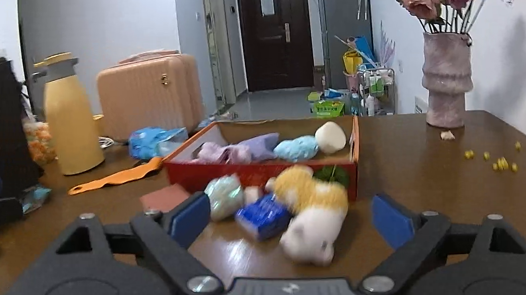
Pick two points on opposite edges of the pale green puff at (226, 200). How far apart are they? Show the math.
Actual size ~ 5.9 cm
Edge pixels: (220, 177), (230, 216)
Apparent size = sqrt((230 - 220)**2 + (216 - 177)**2) = 40 px
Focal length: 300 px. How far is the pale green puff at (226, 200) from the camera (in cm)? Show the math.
Distance from the camera = focal length * actual size / apparent size = 300 * 5.9 / 40 = 44.2 cm
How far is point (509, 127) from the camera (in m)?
0.636
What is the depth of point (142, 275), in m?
0.054
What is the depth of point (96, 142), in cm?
67.8
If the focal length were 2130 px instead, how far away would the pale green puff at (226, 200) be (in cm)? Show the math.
Distance from the camera = focal length * actual size / apparent size = 2130 * 5.9 / 40 = 314.2 cm
